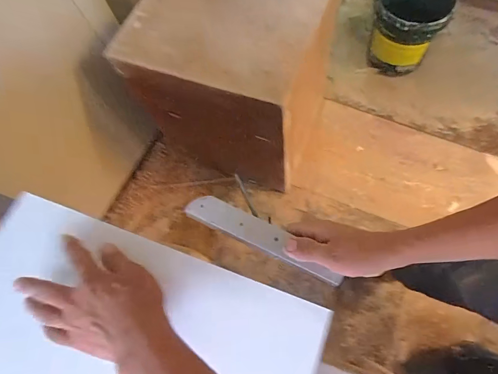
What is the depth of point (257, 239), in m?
0.396
